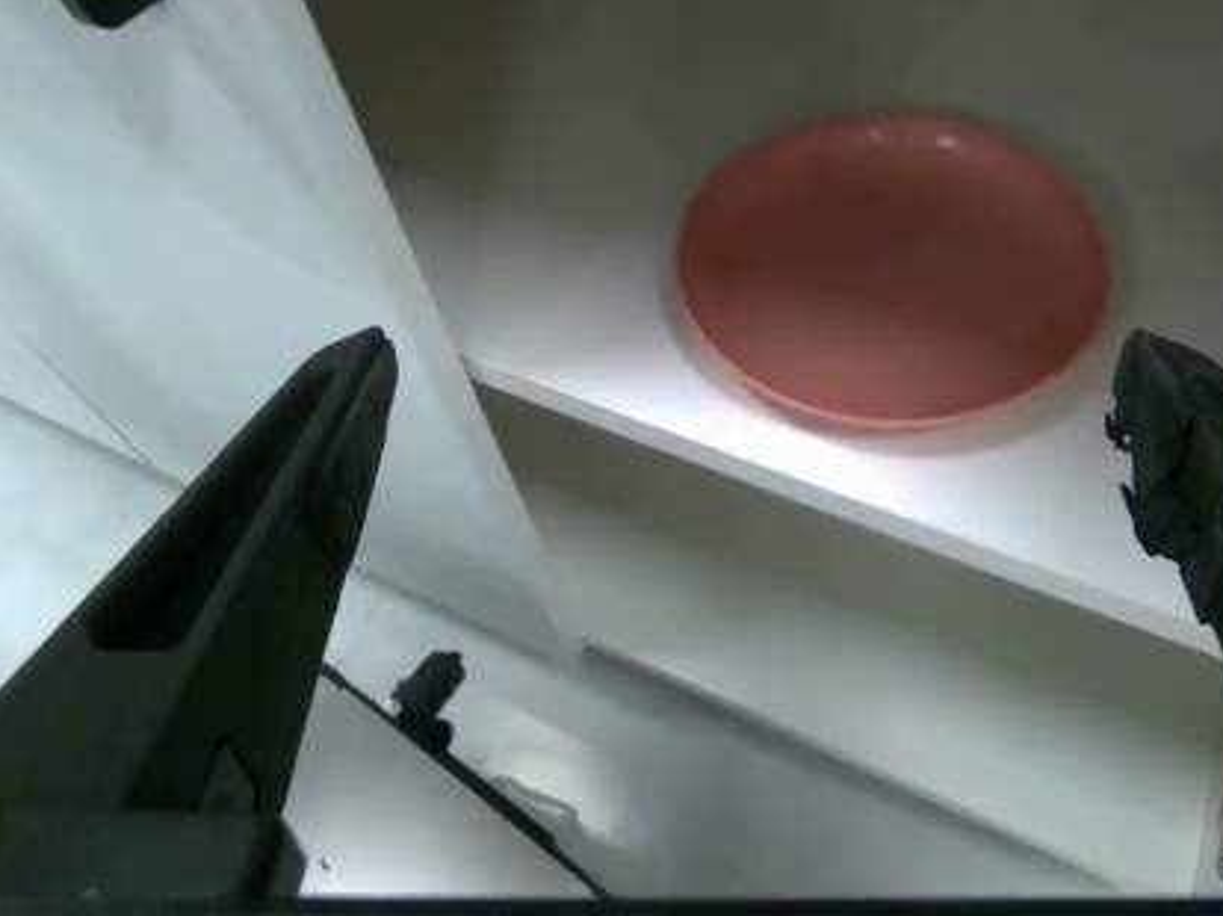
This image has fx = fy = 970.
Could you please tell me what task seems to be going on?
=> Picking up or placing a plate
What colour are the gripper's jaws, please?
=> Black or very dark grey
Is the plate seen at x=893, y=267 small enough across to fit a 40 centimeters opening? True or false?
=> True.
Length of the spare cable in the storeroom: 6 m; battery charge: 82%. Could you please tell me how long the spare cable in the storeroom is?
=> The spare cable in the storeroom is 6 m long.
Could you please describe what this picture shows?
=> A reddish-pink plate sits on a white shelf, seen between the dark jaws of a gripper, with a pale floor below.
